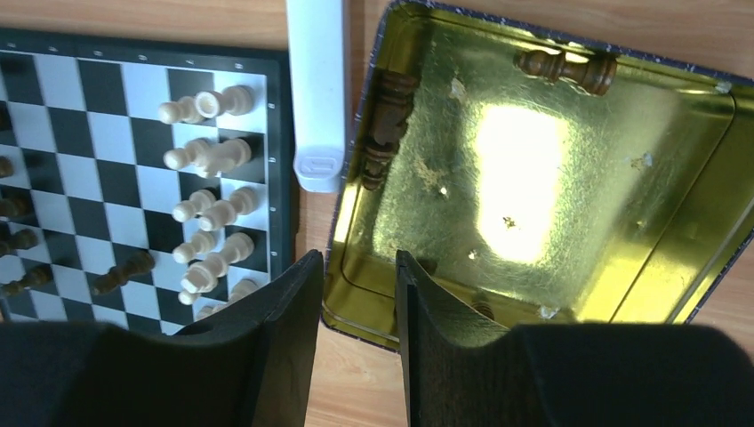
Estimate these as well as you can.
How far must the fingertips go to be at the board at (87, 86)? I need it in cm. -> 22.2 cm
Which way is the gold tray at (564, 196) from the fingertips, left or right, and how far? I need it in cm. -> 11.2 cm to the right
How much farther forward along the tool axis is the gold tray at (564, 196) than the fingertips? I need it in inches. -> 2.4 in
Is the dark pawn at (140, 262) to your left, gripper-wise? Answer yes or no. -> Yes
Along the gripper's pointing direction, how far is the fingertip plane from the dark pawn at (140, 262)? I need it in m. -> 0.064 m
